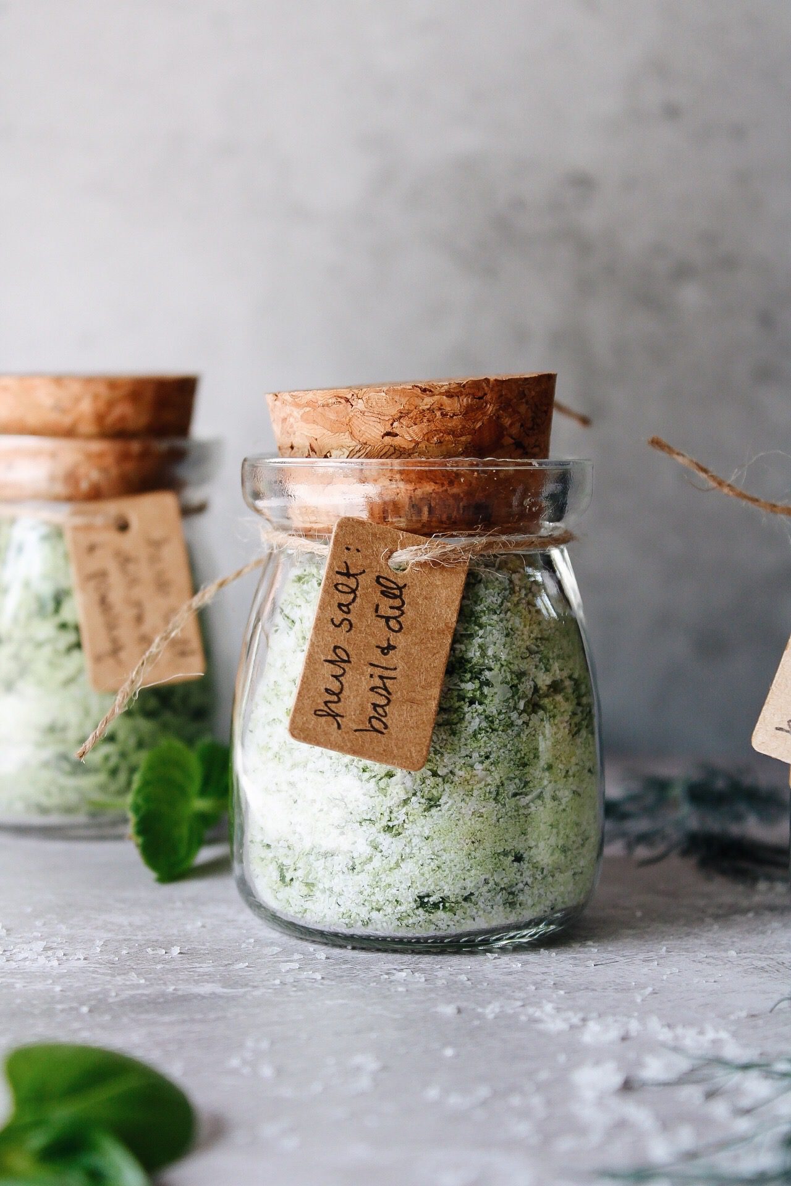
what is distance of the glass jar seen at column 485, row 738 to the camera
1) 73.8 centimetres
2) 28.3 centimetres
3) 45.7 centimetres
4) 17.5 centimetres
2) 28.3 centimetres
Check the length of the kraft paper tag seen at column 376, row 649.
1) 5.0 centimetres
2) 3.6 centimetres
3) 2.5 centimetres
2) 3.6 centimetres
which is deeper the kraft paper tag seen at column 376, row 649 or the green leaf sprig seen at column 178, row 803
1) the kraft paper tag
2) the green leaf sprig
2) the green leaf sprig
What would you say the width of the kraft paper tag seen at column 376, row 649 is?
2.2 centimetres
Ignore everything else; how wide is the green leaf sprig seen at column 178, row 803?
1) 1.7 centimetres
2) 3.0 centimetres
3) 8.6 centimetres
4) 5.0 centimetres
1) 1.7 centimetres
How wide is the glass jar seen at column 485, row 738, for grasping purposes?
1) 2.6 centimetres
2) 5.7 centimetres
2) 5.7 centimetres
